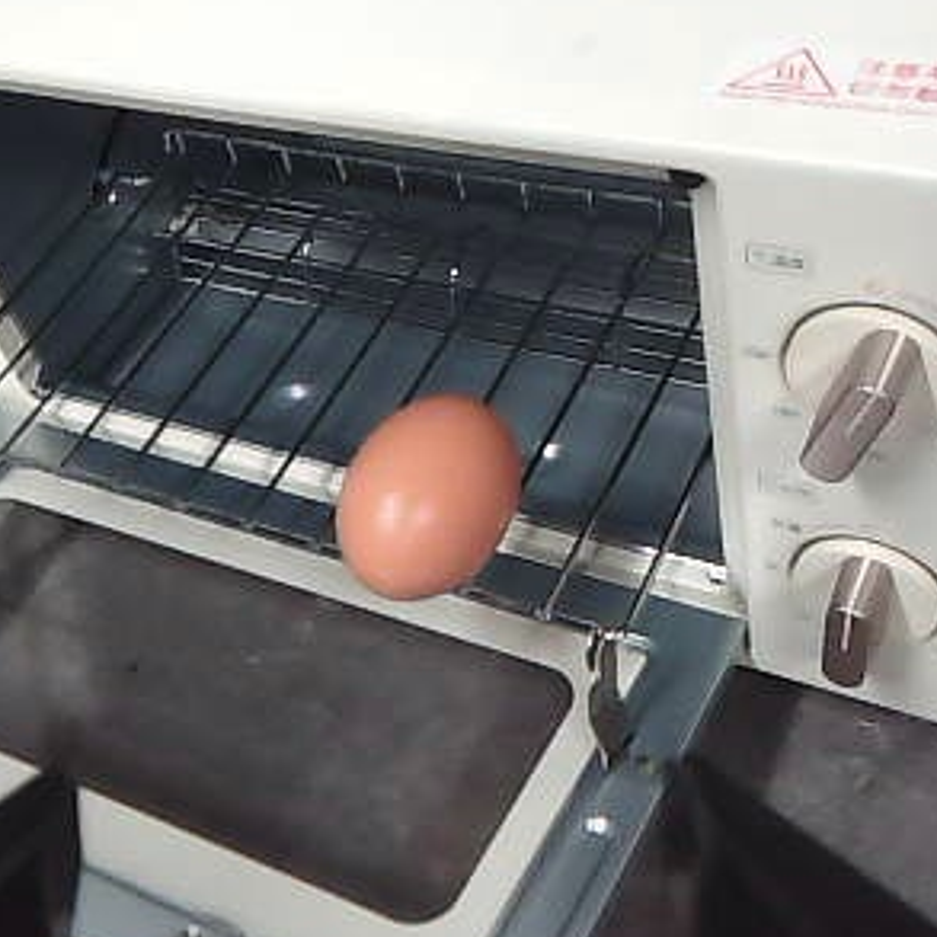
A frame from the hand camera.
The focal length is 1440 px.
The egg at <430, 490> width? About 1.7 in across.
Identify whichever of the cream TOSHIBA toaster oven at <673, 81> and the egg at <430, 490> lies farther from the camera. That's the egg.
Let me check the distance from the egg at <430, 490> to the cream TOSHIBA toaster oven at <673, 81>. approx 4.5 in
